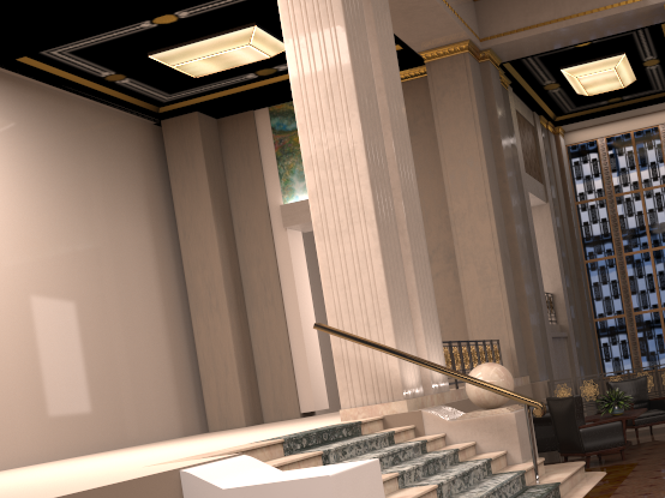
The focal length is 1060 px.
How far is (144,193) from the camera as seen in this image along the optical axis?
18.0m

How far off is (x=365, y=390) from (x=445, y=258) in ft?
22.2

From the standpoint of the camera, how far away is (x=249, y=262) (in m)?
18.6

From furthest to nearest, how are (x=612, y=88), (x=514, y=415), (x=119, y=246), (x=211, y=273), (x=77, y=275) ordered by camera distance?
(x=612, y=88)
(x=211, y=273)
(x=119, y=246)
(x=77, y=275)
(x=514, y=415)

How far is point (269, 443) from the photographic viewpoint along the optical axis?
817cm

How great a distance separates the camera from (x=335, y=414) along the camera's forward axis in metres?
16.1

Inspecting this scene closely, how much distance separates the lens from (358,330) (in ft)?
35.8

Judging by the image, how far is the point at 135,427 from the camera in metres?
16.3

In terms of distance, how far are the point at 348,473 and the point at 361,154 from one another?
553 centimetres

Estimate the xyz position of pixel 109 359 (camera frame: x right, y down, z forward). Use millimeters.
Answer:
(-3335, 1668, 16041)

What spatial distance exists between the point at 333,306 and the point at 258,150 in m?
8.08

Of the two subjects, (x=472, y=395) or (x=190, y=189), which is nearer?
(x=472, y=395)

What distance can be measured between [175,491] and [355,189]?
554cm

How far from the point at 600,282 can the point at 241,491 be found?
1879 centimetres

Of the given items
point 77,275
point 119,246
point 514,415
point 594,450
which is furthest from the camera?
point 119,246

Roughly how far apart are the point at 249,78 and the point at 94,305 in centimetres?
447

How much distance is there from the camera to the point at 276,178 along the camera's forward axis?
1858 centimetres

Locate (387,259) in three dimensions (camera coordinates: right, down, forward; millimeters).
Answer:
(569, 115, 11032)

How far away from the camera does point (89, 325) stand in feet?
51.7

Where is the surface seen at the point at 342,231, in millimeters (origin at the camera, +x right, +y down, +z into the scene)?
(110, -179, 11053)

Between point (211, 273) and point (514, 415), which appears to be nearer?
point (514, 415)

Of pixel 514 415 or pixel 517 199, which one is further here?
pixel 517 199

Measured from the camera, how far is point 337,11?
36.9ft
